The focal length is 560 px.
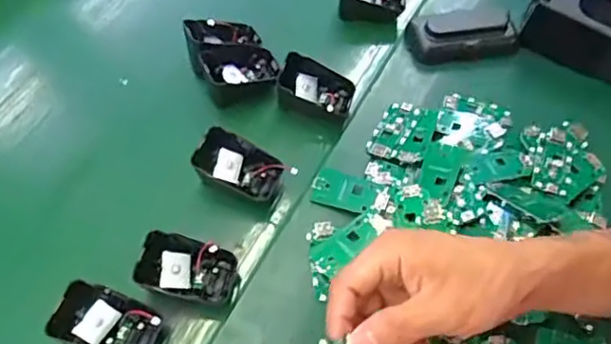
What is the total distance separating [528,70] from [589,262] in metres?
0.28

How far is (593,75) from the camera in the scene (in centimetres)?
55.7

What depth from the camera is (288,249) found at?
443mm

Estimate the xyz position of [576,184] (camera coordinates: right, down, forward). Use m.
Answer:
(0.231, 0.011, 0.460)

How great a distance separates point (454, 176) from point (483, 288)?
0.16 m

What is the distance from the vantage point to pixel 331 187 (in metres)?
0.47

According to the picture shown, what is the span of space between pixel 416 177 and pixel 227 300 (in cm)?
18.3

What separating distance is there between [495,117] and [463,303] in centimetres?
25.5

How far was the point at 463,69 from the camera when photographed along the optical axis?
54.6cm

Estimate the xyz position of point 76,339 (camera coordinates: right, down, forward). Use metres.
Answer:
(-0.154, 0.115, 0.390)

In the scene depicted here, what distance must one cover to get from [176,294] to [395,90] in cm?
27.9

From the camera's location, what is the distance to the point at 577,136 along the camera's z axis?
19.28 inches

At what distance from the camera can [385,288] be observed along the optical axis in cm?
33.1

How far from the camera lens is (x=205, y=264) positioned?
431 millimetres

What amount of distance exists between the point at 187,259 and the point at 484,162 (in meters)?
0.26

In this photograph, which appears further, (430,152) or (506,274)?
(430,152)

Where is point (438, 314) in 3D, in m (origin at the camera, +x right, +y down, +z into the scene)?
(0.075, 0.079, 0.302)

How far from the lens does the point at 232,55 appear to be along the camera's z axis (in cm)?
52.7

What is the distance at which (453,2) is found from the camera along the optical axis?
59.1 cm
